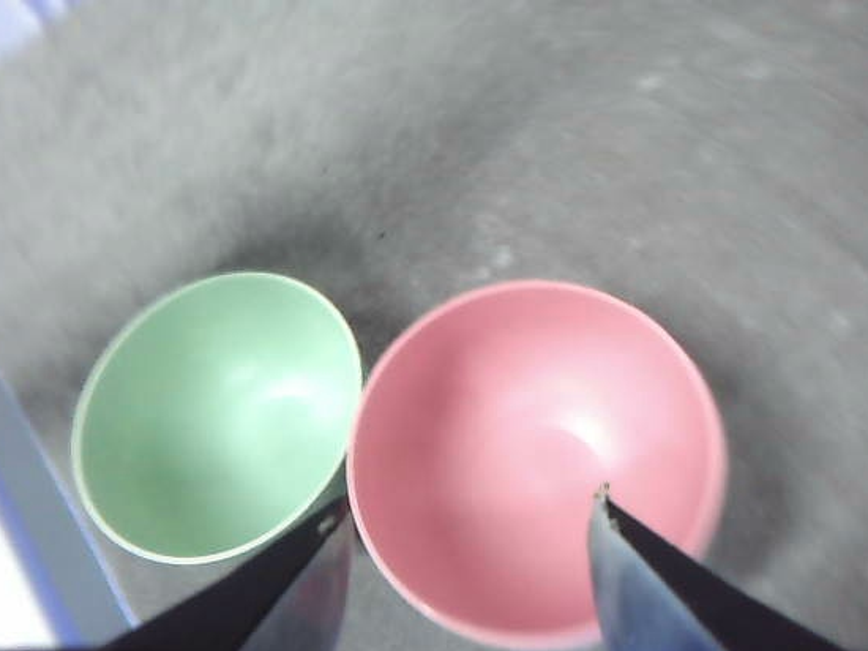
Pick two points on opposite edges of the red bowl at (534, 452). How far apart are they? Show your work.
Real size: about 14.8 cm
Edge pixels: (388, 577), (674, 343)
Size in pixels = sqrt((674 - 388)^2 + (577 - 343)^2) = 370 px
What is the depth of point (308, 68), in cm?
51.9
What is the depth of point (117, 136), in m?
0.534
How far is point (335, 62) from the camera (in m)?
0.516
